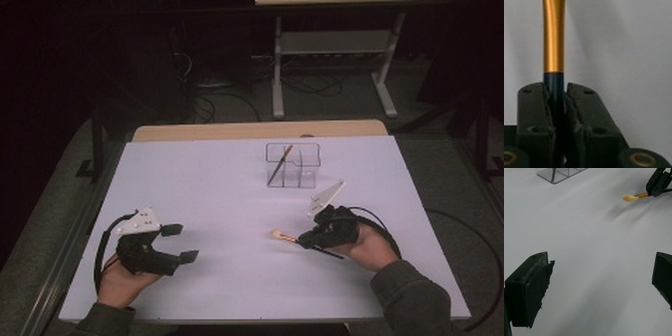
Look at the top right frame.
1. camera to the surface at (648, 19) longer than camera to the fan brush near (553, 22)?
Yes
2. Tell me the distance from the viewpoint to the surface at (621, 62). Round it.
About 15 cm
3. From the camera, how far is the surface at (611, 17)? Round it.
About 15 cm
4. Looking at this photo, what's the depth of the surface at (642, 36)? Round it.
About 15 cm
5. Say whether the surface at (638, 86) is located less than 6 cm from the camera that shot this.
No
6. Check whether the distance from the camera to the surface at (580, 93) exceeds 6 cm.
Yes
